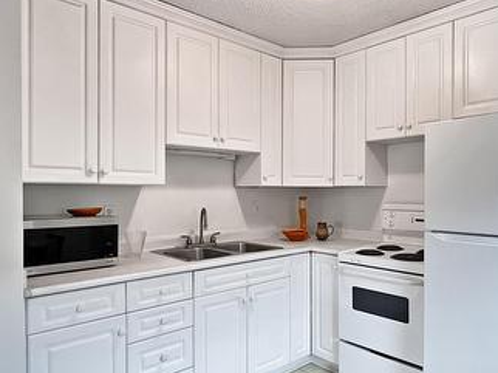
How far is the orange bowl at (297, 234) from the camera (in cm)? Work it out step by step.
Edge pixels: (282, 234), (308, 234)
True size ≈ 21.9 cm
Size in pixels = 308 - 282 = 26 px
Focal length ≈ 370 px
Distance = focal length · true size / size in pixels = 370 · 21.9 / 26 = 311.7 cm
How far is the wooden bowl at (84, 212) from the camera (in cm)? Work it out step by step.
Edge pixels: (66, 212), (103, 210)
True size ≈ 20.7 cm
Size in pixels = √((103 - 66)² + (212 - 210)²) = 37 px
Distance = focal length · true size / size in pixels = 370 · 20.7 / 37 = 207.0 cm
